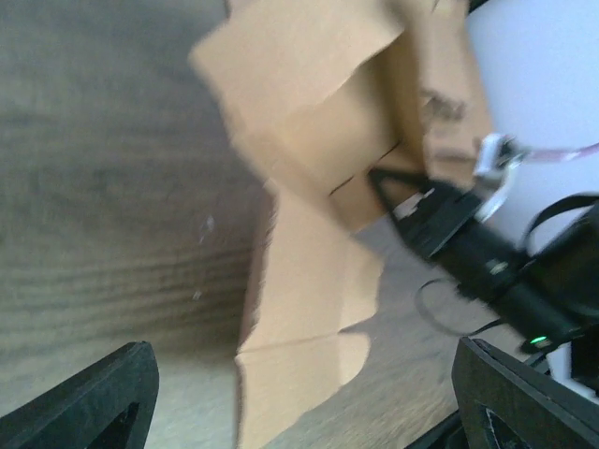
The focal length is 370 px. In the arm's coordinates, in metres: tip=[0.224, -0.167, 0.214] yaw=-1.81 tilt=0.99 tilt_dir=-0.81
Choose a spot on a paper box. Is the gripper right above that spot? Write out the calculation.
Paper box: at (331, 89)
Where the gripper would land: (111, 361)
Error right in the image ≈ 0.032 m
Error up in the image ≈ 0.117 m
Image right, in the arm's axes = (cos(yaw), sin(yaw)) = (cos(-1.81), sin(-1.81)) = (-0.237, -0.972)
Image up, in the arm's axes = (-sin(yaw), cos(yaw)) = (0.972, -0.237)
Move = error right × image right + error up × image up = 0.032 × (-0.237, -0.972) + 0.117 × (0.972, -0.237) = (0.106, -0.059) m
Goal = tip + move = (0.224, -0.167) + (0.106, -0.059) = (0.330, -0.226) m
Length of the move = √(0.106² + (-0.059)²) = 0.121 m
Lined up (within 0.02 m)? 0.121 ≥ 0.02, so no
